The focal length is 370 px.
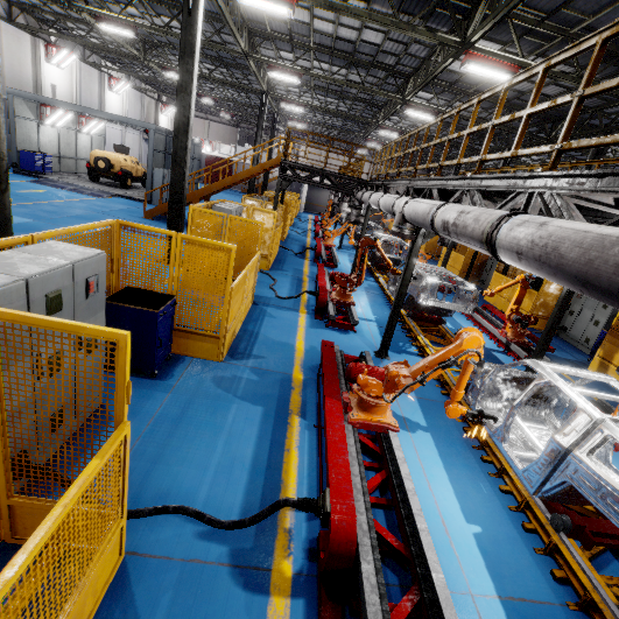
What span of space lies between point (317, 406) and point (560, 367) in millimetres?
3846

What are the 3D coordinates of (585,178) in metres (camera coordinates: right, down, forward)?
(2.55, -1.19, 3.37)

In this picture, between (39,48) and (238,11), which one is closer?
(238,11)

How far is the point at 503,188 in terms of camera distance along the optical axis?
4780mm

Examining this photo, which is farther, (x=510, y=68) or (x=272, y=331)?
(x=510, y=68)

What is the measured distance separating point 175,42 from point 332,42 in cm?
1200

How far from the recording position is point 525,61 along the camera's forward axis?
1105cm

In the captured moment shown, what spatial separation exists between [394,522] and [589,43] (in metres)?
5.63

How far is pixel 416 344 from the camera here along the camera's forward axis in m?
10.2

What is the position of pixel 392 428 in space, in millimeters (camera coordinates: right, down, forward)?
(1259, 1805, 5445)

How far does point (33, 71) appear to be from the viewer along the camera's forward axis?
26.5 meters

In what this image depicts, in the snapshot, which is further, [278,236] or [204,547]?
[278,236]

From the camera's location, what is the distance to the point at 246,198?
17.9m

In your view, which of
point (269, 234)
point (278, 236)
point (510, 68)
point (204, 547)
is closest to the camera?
point (204, 547)

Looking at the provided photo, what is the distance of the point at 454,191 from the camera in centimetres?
788

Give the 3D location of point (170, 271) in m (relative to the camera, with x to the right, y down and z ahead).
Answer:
(-2.38, -0.64, 6.68)

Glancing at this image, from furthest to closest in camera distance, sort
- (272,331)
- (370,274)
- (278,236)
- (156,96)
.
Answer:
(156,96) > (370,274) > (278,236) > (272,331)

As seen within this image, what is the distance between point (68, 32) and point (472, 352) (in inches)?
1386

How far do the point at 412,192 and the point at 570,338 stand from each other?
33.5 ft

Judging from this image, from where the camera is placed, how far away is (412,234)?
8.00 meters

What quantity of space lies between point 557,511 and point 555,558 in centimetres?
56

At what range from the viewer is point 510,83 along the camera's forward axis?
17.7 ft

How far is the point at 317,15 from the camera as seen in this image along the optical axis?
14.5m
